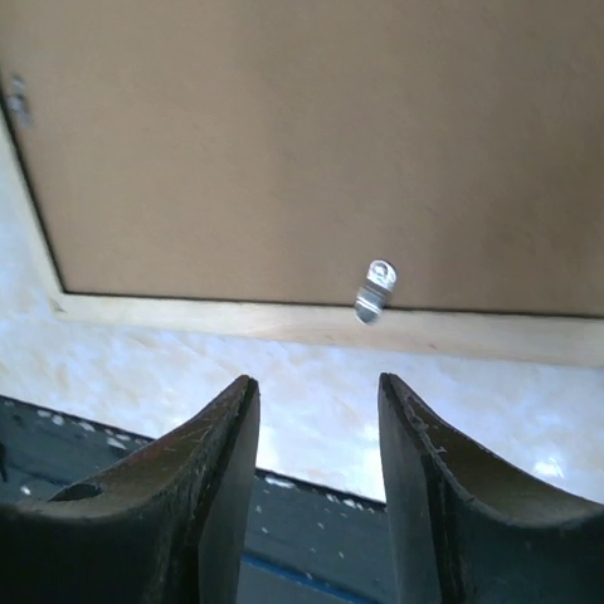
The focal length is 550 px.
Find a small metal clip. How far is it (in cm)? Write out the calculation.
Pixel: (378, 286)
Opposite edges: (362, 322), (387, 262)
Size in the image = √((387 − 362)² + (322 − 262)²) = 65 px
Physical size ≈ 2.3 cm
Distance = focal length × physical size ÷ size in the image = 550 × 2.3 ÷ 65 = 19.5 cm
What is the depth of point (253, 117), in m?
0.19
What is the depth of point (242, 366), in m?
0.26
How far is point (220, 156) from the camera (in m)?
0.20
